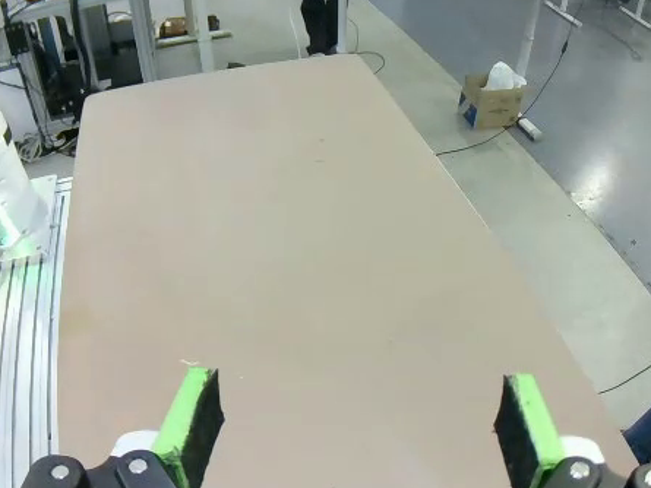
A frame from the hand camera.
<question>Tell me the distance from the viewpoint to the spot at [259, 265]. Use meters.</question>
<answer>0.694 m</answer>
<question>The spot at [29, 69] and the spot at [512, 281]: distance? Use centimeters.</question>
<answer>227.2 cm</answer>
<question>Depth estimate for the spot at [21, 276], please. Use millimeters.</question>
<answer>847 mm</answer>
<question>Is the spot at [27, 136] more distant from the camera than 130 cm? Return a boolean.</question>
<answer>true</answer>
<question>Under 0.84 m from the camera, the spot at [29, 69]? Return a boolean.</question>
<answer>false</answer>
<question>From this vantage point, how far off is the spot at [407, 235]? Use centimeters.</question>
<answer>73.3 cm</answer>
